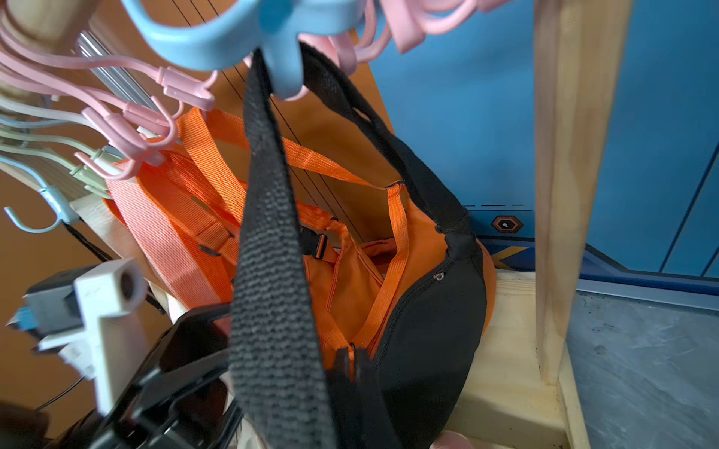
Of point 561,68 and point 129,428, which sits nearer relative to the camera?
point 561,68

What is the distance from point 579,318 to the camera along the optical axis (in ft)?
1.286

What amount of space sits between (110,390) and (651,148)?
0.526 metres

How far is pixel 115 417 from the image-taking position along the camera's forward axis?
15.2cm

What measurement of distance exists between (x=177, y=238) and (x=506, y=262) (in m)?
0.547

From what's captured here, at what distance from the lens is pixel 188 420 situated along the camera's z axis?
15.8cm

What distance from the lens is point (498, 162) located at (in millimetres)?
357

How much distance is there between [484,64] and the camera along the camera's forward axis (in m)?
0.280

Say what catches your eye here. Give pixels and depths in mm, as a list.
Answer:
- light blue hook [233, 35]: 64 mm

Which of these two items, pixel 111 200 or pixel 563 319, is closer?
pixel 563 319

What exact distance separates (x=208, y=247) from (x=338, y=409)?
256mm

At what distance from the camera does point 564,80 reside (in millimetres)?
88

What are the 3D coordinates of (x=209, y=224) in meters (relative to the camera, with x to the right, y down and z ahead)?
(-0.151, 0.005, 0.267)

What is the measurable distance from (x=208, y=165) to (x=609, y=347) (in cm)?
55.1

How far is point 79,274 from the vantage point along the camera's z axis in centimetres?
16.3

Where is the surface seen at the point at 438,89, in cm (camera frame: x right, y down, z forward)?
(11.0, -15.4, 31.9)

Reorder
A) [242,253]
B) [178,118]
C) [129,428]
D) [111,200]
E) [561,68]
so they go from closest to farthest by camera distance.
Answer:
[242,253] → [561,68] → [129,428] → [178,118] → [111,200]

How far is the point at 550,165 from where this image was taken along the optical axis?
114 mm
